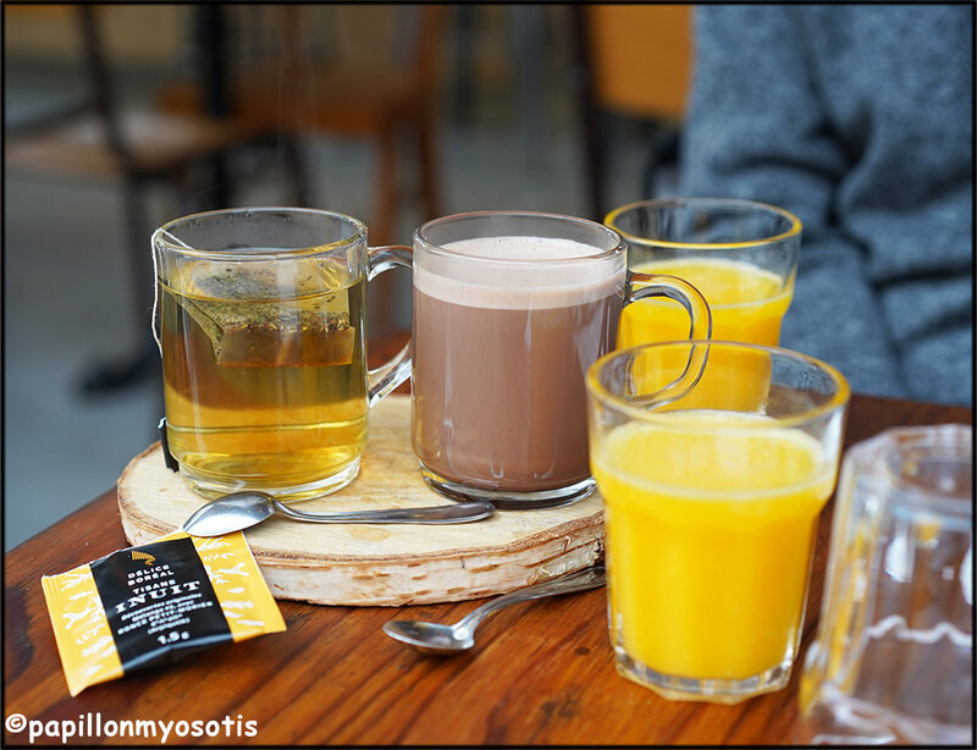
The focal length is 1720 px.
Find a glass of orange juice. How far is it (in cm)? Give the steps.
Pixel: (710, 509)
Edge pixels: (702, 698), (719, 343)
Size in the image = √((719 − 702)² + (698 − 343)²) = 355 px
Real size ≈ 10.7 cm
Depth = focal length × real size ÷ size in the image = 1720 × 10.7 ÷ 355 = 51.8 cm
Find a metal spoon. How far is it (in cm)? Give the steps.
Pixel: (266, 507)
Edge pixels: (183, 524), (493, 512)
Size in the image = √((493 − 183)² + (524 − 512)²) = 310 px
Real size ≈ 10.7 cm
Depth = focal length × real size ÷ size in the image = 1720 × 10.7 ÷ 310 = 59.4 cm
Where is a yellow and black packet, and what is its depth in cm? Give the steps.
Pixel: (158, 605)
Edge pixels: (55, 632), (263, 578)
Size in the image = √((263 − 55)² + (632 − 578)²) = 215 px
Real size ≈ 6.9 cm
Depth = focal length × real size ÷ size in the image = 1720 × 6.9 ÷ 215 = 55.2 cm
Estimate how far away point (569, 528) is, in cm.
58.9
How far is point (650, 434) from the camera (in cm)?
51.1
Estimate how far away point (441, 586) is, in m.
0.577
